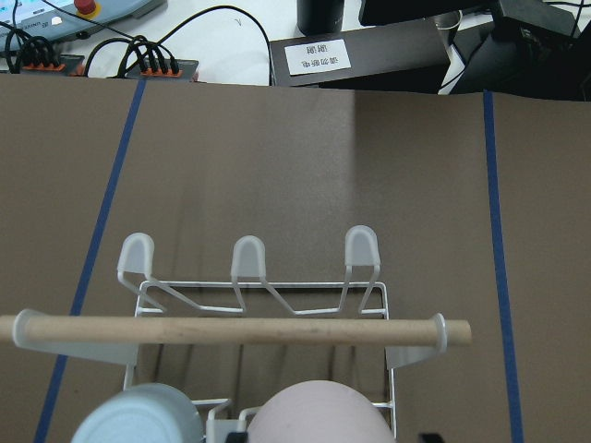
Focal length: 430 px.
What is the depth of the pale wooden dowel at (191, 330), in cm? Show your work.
True size ≈ 21.4 cm
Endpoints: (25, 328), (436, 333)
Size in the image = sqrt((436 - 25)^2 + (333 - 328)^2) = 411 px
Distance from the camera = focal length * true size / size in the image = 430 * 21.4 / 411 = 22.4 cm
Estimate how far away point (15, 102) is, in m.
0.499
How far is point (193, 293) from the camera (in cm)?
40.6
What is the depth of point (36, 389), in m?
0.376
